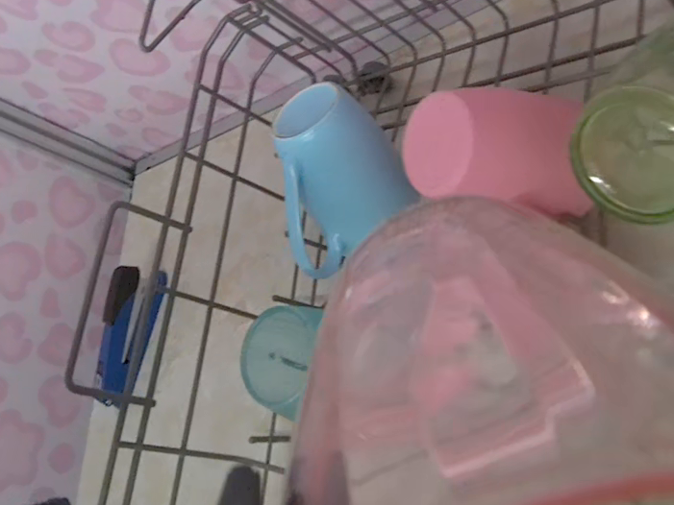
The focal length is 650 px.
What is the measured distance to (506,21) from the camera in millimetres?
505

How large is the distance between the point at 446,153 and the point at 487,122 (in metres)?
0.027

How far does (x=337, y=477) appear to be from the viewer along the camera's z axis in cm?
7.6

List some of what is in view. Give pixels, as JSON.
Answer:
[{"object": "cup", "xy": [511, 355]}]

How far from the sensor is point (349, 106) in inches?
17.33

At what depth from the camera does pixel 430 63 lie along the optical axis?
0.566m

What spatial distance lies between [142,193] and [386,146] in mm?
524

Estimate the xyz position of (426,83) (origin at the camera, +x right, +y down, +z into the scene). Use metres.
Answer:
(0.079, -0.143, 0.567)

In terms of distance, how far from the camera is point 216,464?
0.642m

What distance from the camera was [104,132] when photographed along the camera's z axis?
2.924ft

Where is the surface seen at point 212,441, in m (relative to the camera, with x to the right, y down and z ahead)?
(-0.124, 0.167, 0.658)

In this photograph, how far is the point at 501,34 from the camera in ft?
1.623

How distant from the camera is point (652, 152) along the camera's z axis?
0.986 feet

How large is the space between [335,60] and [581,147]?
374mm

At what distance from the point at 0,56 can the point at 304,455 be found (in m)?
0.798
